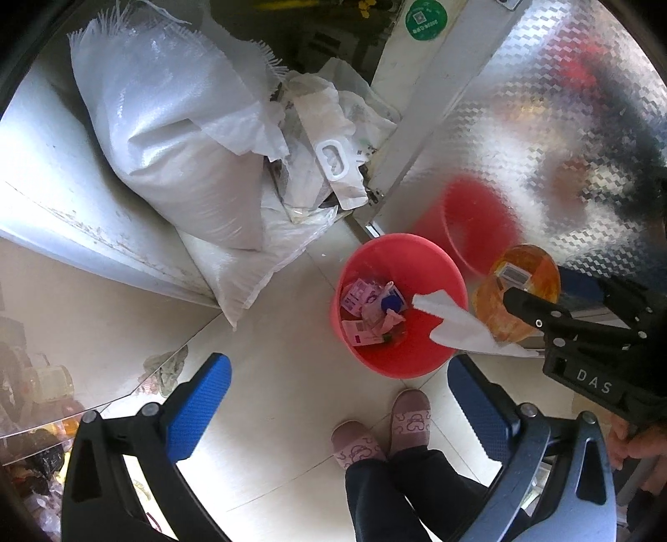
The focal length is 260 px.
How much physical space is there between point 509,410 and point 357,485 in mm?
520

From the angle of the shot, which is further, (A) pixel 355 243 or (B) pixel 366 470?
(A) pixel 355 243

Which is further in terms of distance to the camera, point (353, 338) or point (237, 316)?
point (353, 338)

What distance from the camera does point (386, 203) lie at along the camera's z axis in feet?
1.507

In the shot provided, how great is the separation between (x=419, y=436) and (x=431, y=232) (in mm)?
476

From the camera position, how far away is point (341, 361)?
1.899 feet

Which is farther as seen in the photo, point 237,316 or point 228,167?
point 237,316

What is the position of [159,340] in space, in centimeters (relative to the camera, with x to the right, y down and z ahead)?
(-30.7, 10.6, 35.4)

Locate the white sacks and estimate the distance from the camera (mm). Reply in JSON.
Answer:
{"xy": [175, 138], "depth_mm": 157}

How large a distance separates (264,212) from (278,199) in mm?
36

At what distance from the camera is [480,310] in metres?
0.166

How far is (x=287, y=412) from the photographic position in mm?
538

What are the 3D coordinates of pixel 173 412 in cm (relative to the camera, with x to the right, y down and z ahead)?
(-5.4, 4.4, 6.2)

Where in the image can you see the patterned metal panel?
[542, 125]

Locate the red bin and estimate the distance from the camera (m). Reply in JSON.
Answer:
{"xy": [400, 307], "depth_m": 0.534}

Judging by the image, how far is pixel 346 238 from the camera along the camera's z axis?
2.080 ft

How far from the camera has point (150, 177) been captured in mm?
167

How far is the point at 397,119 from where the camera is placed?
284 millimetres

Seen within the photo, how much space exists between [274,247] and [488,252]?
0.354 meters

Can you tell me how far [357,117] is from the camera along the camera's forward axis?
30.3 centimetres
